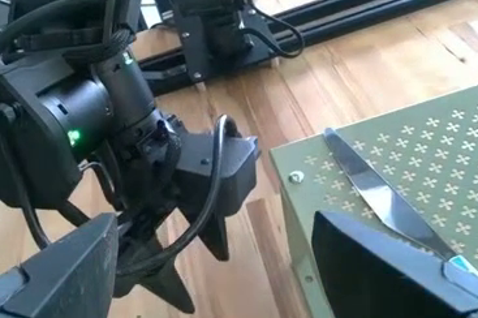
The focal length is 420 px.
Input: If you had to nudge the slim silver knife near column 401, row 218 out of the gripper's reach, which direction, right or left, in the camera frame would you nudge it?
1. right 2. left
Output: 1.
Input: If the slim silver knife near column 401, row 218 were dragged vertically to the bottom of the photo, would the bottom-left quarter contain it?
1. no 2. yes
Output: 1.
